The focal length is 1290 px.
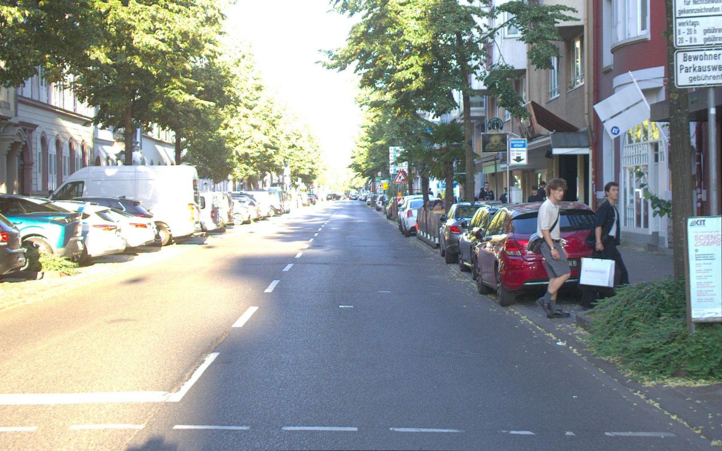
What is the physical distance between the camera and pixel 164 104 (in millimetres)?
42357

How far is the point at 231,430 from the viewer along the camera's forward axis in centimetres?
852

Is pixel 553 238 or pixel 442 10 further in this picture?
pixel 442 10

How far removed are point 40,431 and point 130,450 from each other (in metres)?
0.91

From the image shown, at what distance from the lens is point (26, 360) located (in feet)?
40.7

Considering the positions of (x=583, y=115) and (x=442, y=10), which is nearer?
(x=442, y=10)

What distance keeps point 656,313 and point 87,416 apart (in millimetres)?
6107

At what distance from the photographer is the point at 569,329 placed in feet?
50.0

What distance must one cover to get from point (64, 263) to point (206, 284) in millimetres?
4165

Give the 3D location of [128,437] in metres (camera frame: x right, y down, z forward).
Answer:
(-1.48, 1.38, 8.26)

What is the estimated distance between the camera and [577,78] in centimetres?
4300

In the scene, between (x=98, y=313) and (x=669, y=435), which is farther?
(x=98, y=313)

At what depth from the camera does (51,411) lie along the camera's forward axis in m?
9.38

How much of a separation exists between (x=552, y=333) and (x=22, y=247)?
11.4m

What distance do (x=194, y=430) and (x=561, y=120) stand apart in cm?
3534

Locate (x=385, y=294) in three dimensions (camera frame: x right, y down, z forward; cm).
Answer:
(43, 118, 2081)

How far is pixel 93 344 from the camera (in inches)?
539

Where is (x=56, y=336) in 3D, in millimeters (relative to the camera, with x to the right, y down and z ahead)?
(-3432, 1309, 14624)

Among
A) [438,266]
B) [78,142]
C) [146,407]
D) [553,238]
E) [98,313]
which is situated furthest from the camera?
[78,142]

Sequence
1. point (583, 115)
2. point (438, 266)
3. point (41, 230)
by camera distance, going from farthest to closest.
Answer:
point (583, 115) > point (438, 266) > point (41, 230)

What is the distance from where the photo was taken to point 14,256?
2291 centimetres

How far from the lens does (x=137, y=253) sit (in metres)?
35.7

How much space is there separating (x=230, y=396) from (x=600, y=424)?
283 cm
